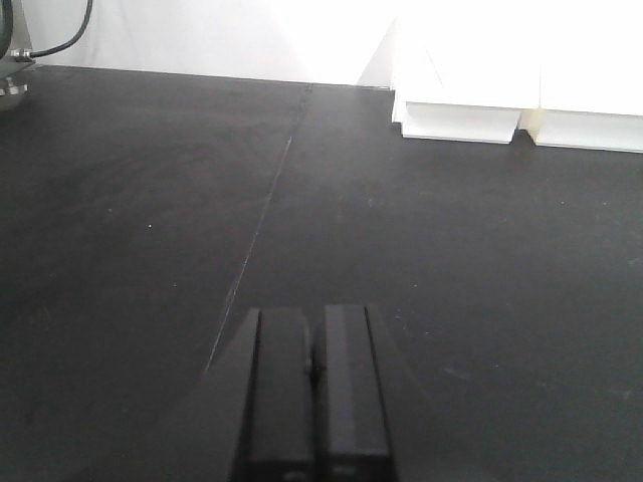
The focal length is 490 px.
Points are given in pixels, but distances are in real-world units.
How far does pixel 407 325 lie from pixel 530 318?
0.090m

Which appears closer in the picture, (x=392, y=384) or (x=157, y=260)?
(x=392, y=384)

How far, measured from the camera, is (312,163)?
0.556 metres

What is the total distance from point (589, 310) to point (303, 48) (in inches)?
22.34

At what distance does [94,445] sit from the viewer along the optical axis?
263mm

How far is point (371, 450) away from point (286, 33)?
764 millimetres

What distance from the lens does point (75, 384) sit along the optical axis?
296 millimetres

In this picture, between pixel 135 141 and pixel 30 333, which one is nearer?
pixel 30 333

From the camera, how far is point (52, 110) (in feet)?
2.168

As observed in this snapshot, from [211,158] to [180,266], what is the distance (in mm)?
197

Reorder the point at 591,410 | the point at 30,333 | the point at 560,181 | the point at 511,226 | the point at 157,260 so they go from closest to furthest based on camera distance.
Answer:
the point at 591,410 < the point at 30,333 < the point at 157,260 < the point at 511,226 < the point at 560,181

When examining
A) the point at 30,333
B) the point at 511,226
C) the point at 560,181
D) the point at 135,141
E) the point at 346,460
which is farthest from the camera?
the point at 135,141

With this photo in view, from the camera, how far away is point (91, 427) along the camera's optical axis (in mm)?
272

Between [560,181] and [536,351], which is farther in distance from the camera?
[560,181]

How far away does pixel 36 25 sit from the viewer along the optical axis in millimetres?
788

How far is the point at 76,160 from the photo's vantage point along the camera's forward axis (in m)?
0.542

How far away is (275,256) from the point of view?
41.0cm

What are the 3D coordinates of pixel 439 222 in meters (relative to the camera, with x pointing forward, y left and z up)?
(0.460, -0.121, -0.003)

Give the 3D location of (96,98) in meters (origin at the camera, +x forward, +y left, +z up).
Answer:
(0.702, 0.299, 0.170)

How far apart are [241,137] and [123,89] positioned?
0.247 meters

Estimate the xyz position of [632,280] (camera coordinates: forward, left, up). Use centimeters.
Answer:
(39.5, -25.6, -4.9)

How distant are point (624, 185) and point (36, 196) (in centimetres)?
60.0

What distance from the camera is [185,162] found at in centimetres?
54.9
